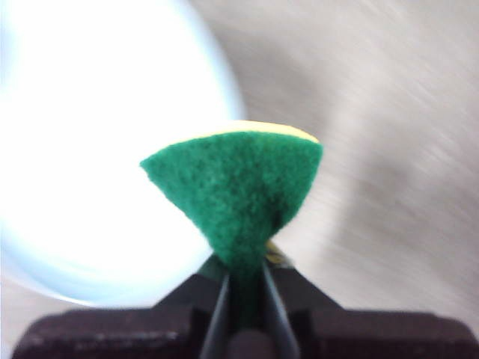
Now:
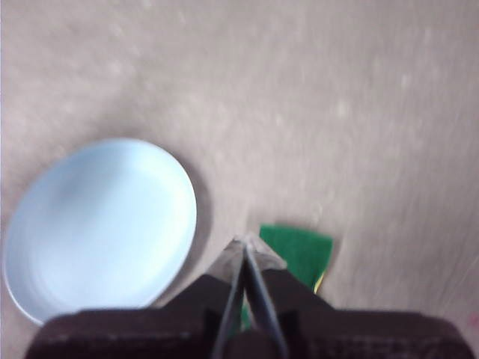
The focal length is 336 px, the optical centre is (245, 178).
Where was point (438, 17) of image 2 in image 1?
out of view
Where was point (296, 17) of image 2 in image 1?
out of view
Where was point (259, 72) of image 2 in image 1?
out of view
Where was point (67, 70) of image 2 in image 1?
out of view
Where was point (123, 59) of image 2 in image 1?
out of view
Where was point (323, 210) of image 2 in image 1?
[465, 146]
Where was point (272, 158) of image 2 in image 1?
[391, 63]
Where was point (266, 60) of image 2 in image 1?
out of view
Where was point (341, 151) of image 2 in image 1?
out of view
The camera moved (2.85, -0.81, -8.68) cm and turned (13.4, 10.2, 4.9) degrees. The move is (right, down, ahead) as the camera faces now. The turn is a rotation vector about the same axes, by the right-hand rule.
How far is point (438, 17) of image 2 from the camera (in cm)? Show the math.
In image 1: out of view, so can't triangulate
Depth ≈ 45.4 cm
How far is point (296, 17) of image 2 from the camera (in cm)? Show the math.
In image 1: out of view, so can't triangulate
Depth ≈ 48.9 cm
